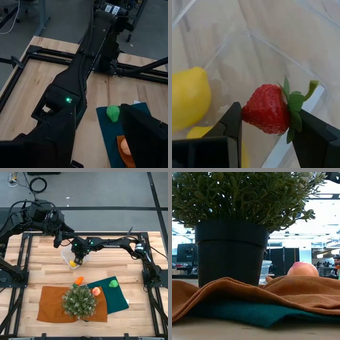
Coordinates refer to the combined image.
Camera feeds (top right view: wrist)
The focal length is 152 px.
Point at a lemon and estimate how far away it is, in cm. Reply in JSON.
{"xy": [182, 100], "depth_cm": 10.9}
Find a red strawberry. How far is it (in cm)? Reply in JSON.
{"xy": [267, 108], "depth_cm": 9.0}
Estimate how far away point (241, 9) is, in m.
0.161
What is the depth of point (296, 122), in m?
0.089
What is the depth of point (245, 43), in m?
0.156
